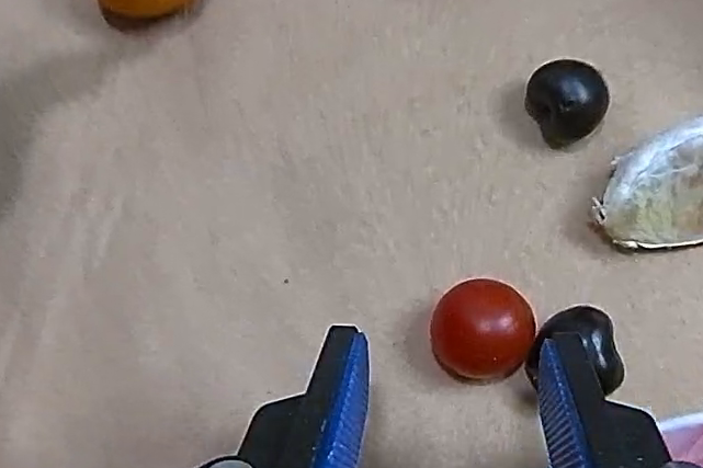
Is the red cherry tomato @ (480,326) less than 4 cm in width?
yes

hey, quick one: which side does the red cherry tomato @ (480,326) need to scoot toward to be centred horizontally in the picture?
left

